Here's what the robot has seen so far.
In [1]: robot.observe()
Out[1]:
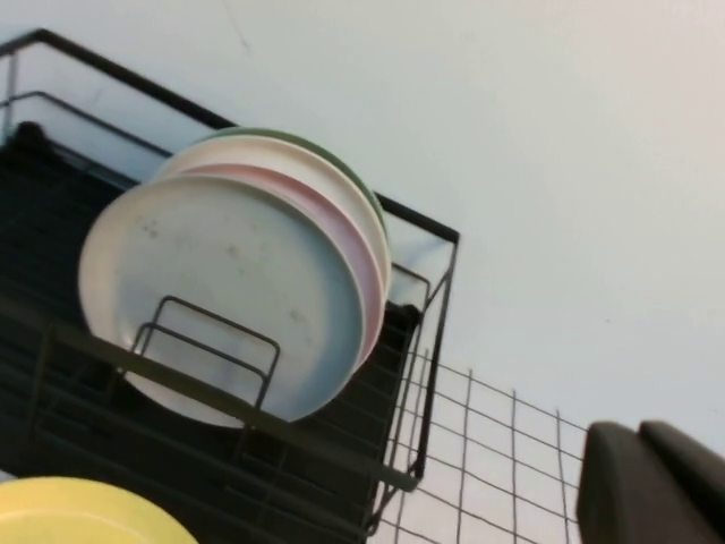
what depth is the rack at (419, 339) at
Approximately 63.7 centimetres.
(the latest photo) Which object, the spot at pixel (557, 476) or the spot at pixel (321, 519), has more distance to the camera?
Farther: the spot at pixel (557, 476)
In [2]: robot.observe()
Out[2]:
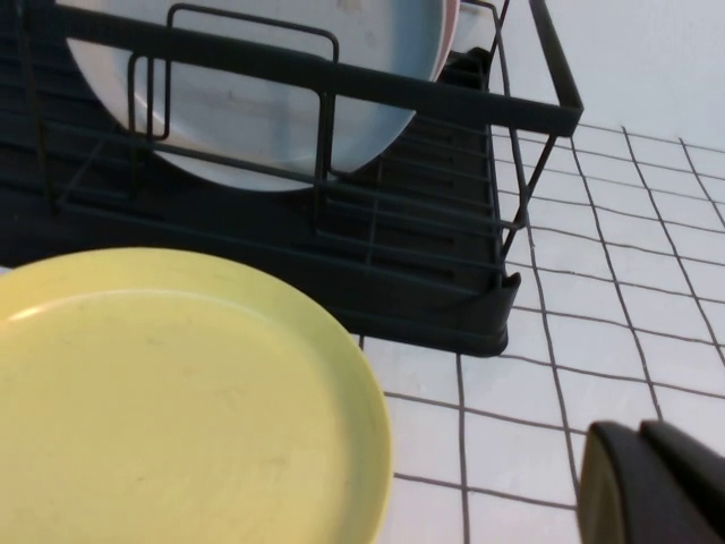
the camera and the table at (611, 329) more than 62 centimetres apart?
no
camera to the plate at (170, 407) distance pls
About 28.2 centimetres.
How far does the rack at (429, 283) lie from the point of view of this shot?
Close to 34.6 centimetres.
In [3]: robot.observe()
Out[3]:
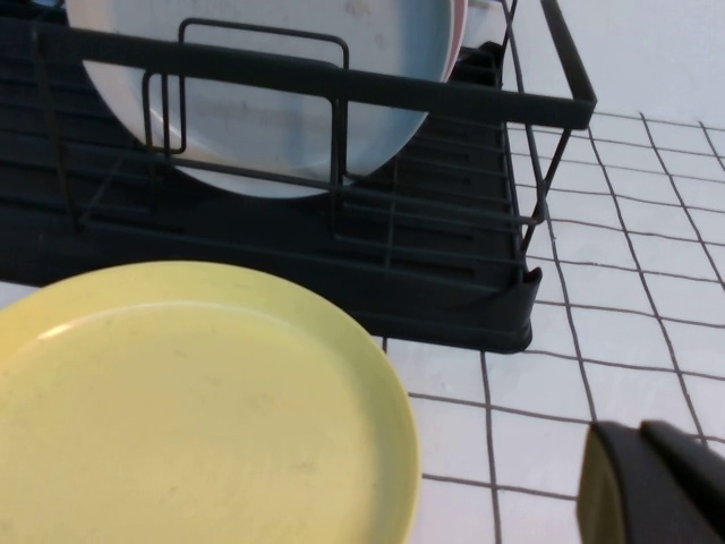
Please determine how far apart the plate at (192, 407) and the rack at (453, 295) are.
The distance is about 13.9 centimetres.
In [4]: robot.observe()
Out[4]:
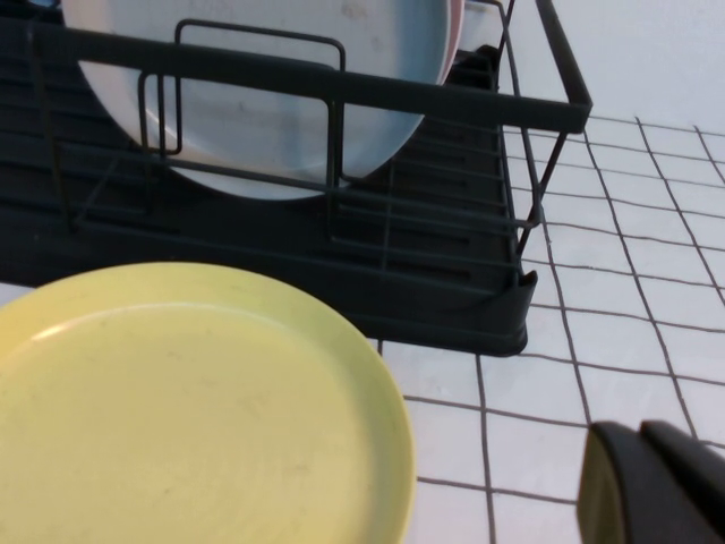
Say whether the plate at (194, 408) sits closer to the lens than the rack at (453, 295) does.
yes
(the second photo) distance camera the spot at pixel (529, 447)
It's about 31.1 centimetres away.
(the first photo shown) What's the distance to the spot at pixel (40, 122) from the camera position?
About 58.8 centimetres from the camera.
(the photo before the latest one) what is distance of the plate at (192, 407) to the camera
28.8 centimetres.
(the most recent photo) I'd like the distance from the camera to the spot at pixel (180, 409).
The camera is 28.7 centimetres from the spot at pixel (180, 409).
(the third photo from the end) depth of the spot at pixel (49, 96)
41.8 centimetres, roughly.
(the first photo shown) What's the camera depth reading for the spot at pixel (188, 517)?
42.9 centimetres from the camera.
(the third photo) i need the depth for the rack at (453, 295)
About 34.6 centimetres.
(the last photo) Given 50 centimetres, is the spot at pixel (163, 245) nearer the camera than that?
yes
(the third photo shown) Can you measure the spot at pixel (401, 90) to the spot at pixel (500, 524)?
It comes to 17.5 centimetres.
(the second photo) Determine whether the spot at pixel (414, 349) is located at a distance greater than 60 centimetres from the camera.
no
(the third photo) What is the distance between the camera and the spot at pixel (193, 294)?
That's 31.9 centimetres.
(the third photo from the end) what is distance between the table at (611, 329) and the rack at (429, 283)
About 11.2 centimetres.
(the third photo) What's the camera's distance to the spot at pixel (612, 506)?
The camera is 9.7 centimetres from the spot at pixel (612, 506).
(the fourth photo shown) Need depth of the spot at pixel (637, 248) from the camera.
I'd say 42.9 centimetres.
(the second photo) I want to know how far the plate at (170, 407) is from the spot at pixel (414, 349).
I get 12.2 centimetres.
